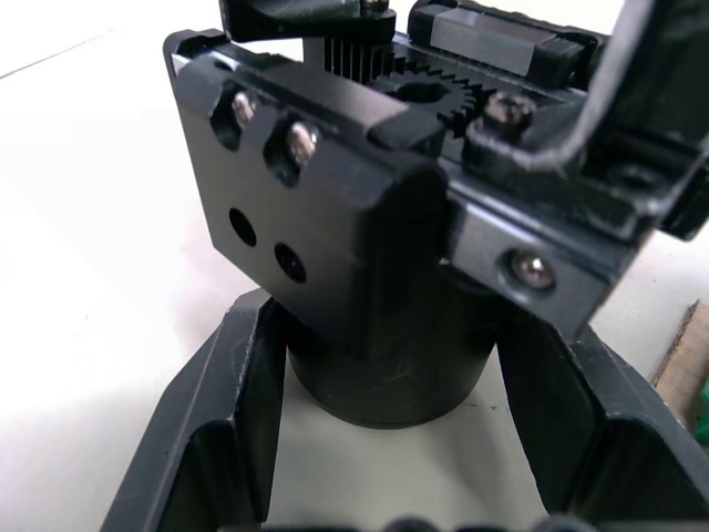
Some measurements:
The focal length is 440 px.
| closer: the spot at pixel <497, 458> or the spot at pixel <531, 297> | The spot at pixel <531, 297>. |
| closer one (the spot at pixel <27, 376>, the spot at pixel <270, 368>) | The spot at pixel <270, 368>. |
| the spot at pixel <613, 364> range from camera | 6.3cm. |
